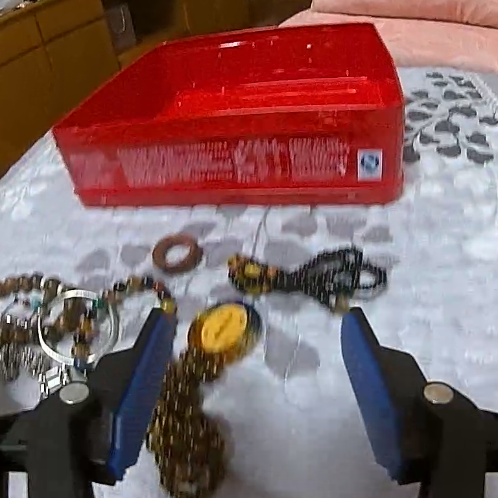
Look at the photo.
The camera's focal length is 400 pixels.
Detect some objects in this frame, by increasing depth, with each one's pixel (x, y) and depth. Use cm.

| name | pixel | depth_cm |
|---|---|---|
| black beaded bracelet | [332, 278] | 19.6 |
| brown beaded bracelet | [111, 297] | 21.1 |
| red plastic box | [304, 115] | 21.6 |

